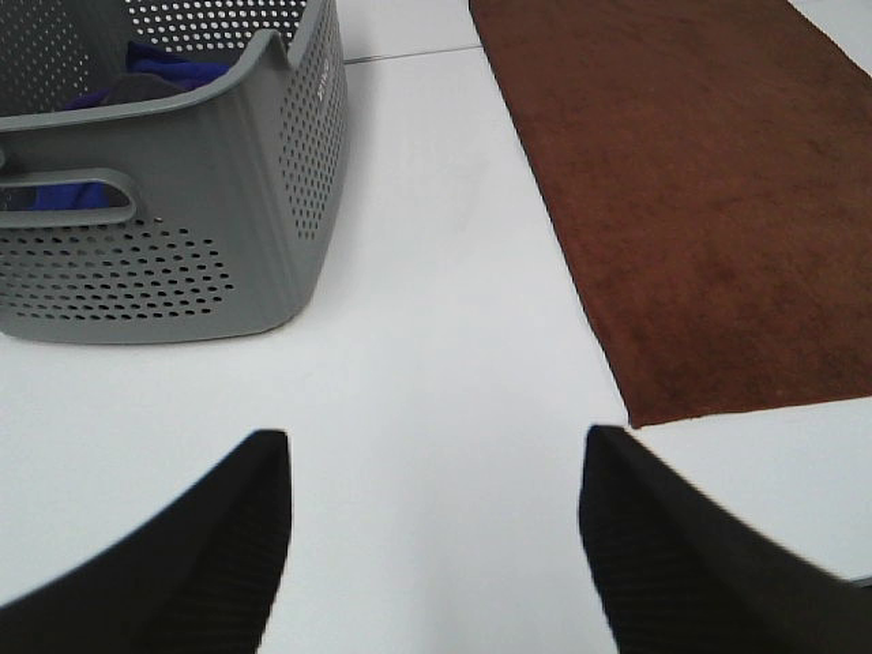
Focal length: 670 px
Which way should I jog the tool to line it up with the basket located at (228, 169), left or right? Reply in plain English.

The basket? left.

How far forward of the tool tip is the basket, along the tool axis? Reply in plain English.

Around 259 mm forward.

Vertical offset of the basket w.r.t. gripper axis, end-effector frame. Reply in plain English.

You need 9 mm up.

